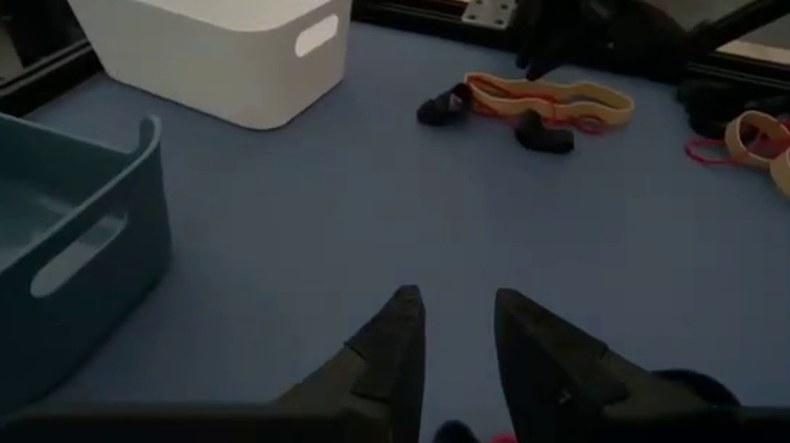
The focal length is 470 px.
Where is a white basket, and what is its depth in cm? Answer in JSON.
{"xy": [226, 45], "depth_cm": 30.5}
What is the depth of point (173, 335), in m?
0.231
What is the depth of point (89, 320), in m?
0.207
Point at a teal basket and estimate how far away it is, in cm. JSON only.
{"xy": [64, 233], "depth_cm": 17.1}
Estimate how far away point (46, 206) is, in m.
0.279
